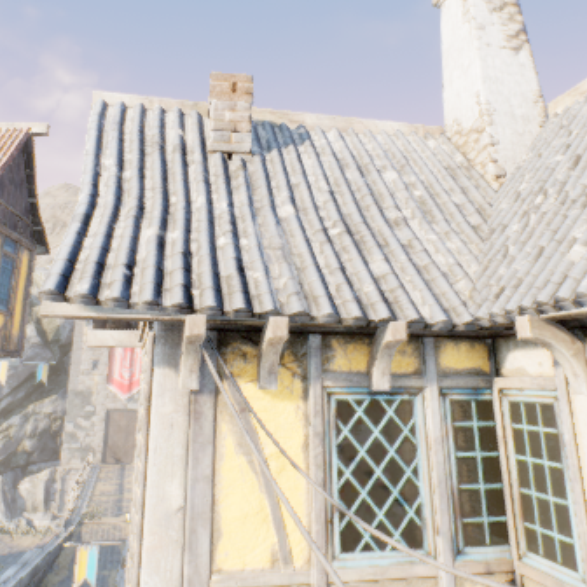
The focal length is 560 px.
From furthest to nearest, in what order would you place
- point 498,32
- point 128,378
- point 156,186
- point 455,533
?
point 128,378 > point 498,32 > point 156,186 > point 455,533

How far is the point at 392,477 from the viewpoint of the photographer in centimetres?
515

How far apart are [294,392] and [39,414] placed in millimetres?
45339

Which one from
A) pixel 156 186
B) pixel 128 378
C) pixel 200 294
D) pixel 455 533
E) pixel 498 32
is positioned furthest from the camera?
pixel 128 378

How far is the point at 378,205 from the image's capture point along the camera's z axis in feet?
20.6

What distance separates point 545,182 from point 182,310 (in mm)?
4072

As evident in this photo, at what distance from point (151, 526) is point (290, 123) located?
16.9ft

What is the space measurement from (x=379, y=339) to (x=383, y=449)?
0.95 m

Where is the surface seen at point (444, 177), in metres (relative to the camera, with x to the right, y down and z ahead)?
(1.91, -1.52, 7.13)

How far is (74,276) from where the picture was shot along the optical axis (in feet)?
14.2

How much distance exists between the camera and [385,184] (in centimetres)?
666

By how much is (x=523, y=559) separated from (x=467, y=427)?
106 centimetres

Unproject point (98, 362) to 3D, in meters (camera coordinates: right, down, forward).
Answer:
(-15.73, 5.23, 45.50)

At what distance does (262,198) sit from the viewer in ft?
19.2

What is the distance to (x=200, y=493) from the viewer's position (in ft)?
15.3

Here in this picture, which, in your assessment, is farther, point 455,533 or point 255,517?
point 455,533

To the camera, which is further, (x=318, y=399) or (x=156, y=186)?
(x=156, y=186)

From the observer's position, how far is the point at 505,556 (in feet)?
17.5

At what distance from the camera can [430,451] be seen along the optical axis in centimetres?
527

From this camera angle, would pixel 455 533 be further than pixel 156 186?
No

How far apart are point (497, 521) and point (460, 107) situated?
17.0ft

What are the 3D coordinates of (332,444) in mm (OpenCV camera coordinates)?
(308, 1211, 5040)

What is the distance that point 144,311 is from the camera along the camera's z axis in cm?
440
